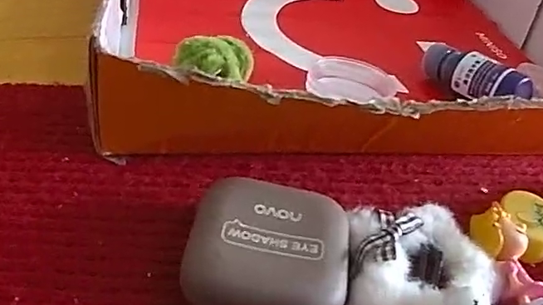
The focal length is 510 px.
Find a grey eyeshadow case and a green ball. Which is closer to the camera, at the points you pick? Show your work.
Grey eyeshadow case: at (264, 266), depth ≈ 14.5 cm
Green ball: at (214, 52), depth ≈ 20.1 cm
Comparison: 14.5 < 20.1
Closer to the camera: grey eyeshadow case
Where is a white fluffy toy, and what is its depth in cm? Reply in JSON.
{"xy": [422, 282], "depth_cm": 15.2}
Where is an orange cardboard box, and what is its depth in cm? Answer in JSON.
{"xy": [368, 127], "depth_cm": 19.3}
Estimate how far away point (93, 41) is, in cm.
15.9
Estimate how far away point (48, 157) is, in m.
0.19
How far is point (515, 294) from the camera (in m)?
0.16
